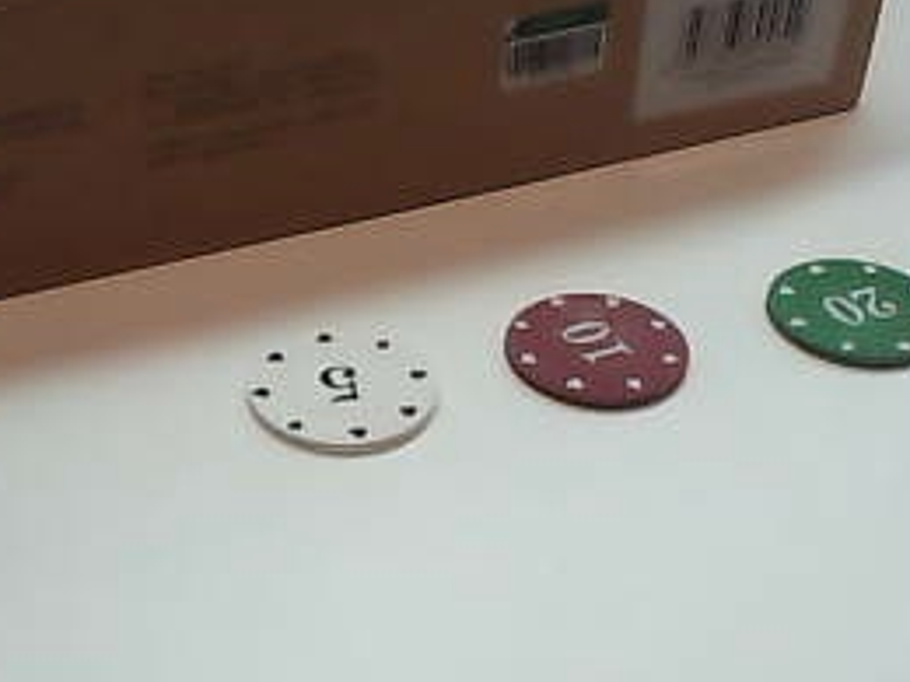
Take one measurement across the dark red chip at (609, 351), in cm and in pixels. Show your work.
Real size ≈ 3.8 cm
Edges: (505, 351), (687, 351)
Size in the image = 687 − 505 = 182 px
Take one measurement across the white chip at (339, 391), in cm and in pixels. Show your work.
Real size ≈ 3.8 cm
Edges: (246, 391), (435, 391)
Size in the image = 435 − 246 = 189 px
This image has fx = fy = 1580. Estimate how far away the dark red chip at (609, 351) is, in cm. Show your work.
Depth = focal length × real size / size in the image = 1580 × 3.8 / 182 = 33.0 cm
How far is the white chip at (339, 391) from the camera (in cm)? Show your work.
Depth = focal length × real size / size in the image = 1580 × 3.8 / 189 = 31.8 cm
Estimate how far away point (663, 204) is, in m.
0.378
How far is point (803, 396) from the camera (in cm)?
32.3
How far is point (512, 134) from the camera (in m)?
0.372
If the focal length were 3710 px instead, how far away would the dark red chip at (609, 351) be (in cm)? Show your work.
Depth = focal length × real size / size in the image = 3710 × 3.8 / 182 = 77.5 cm
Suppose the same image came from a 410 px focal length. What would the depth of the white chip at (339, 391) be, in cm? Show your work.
Depth = focal length × real size / size in the image = 410 × 3.8 / 189 = 8.2 cm
